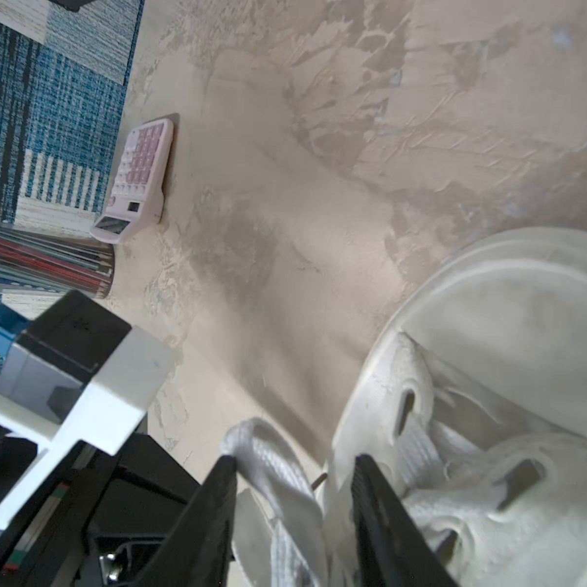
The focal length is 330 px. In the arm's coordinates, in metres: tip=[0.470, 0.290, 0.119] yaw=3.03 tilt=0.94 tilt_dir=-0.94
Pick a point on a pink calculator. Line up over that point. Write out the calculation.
Pink calculator: at (140, 177)
Where the gripper would land: (292, 477)
Offset right in the image ~ -0.299 m
Offset up in the image ~ 0.219 m
Image right, in the arm's axes = (cos(yaw), sin(yaw)) = (cos(3.03), sin(3.03)) = (-0.994, 0.111)
Image up, in the arm's axes = (-sin(yaw), cos(yaw)) = (-0.111, -0.994)
Move = offset right * image right + offset up * image up = -0.299 * (-0.994, 0.111) + 0.219 * (-0.111, -0.994) = (0.273, -0.251) m
New position = tip + move = (0.470, 0.290) + (0.273, -0.251) = (0.743, 0.039) m
Distance to move = sqrt(0.273**2 + (-0.251)**2) = 0.371 m
Already lined up (within 0.02 m)? 0.371 >= 0.02, so no
